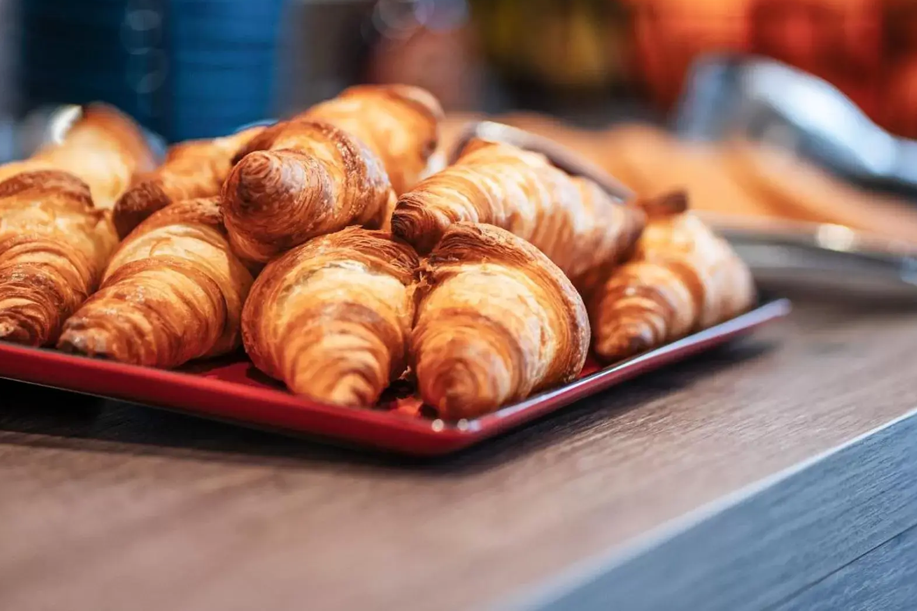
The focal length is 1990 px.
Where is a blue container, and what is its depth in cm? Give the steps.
Pixel: (157, 39)
Endpoints: (21, 34), (283, 46)
Size in the image = √((283 - 21)² + (46 - 34)²) = 262 px
True size ≈ 15.5 cm
Distance from the camera = focal length × true size / size in the image = 1990 × 15.5 / 262 = 117.7 cm
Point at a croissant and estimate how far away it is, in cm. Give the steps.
Pixel: (522, 208)
Endpoints: (402, 196), (640, 232)
Size in the image = √((640 - 402)² + (232 - 196)²) = 241 px
True size ≈ 9.0 cm
Distance from the camera = focal length × true size / size in the image = 1990 × 9.0 / 241 = 74.3 cm
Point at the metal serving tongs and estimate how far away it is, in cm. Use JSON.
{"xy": [785, 239], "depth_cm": 91.8}
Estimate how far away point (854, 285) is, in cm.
90.7
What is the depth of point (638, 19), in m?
1.300
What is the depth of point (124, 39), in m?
1.161
